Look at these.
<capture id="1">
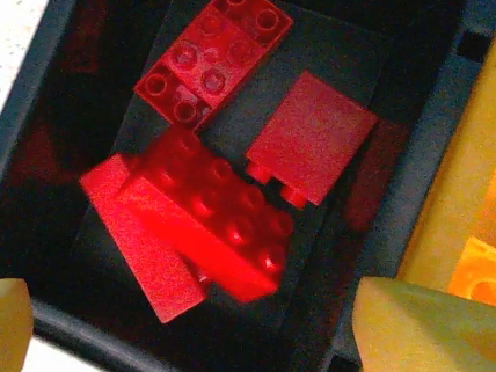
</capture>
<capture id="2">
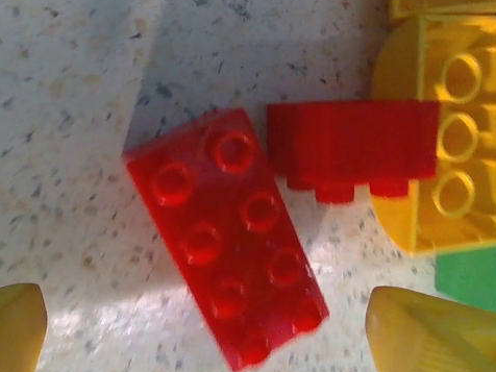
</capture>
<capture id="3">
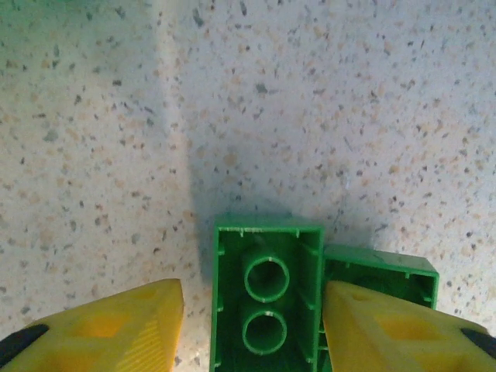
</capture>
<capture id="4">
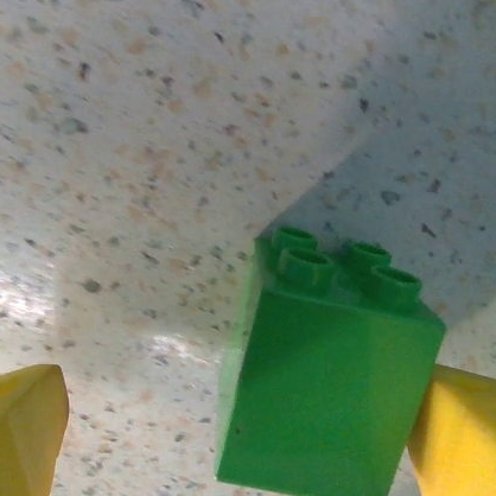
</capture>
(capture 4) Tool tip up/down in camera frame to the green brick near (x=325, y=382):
up
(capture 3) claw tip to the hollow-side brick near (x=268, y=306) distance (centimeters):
0.6
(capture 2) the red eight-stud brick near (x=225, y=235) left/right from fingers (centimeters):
right by 0.5
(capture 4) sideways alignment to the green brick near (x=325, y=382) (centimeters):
right by 1.5
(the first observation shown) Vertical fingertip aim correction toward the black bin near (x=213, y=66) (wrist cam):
up
